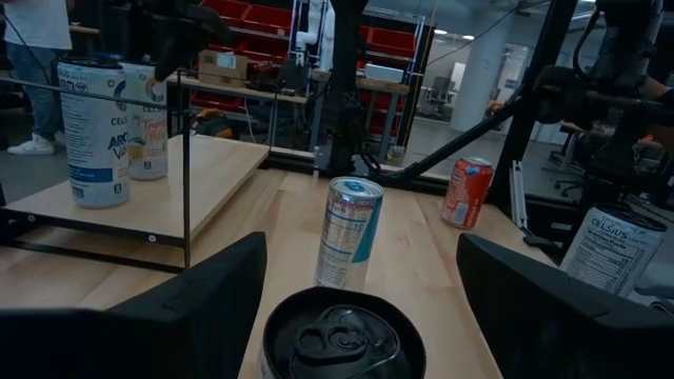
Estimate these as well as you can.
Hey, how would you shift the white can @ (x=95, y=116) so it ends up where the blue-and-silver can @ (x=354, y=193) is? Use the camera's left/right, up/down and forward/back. Right by 0.259 m, down by 0.077 m, back by 0.032 m
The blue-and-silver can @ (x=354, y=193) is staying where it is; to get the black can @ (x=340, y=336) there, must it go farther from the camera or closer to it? Farther
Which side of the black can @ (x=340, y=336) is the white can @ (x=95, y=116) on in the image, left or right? Left
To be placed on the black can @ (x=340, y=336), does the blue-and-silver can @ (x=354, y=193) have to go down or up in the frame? Down
